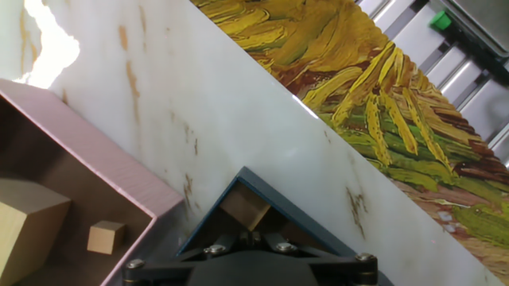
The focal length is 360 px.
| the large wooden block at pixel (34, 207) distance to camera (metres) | 0.25 |
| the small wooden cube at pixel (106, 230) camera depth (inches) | 11 |
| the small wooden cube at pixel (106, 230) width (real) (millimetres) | 25 |
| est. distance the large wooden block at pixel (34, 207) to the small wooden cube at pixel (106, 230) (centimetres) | 5 |
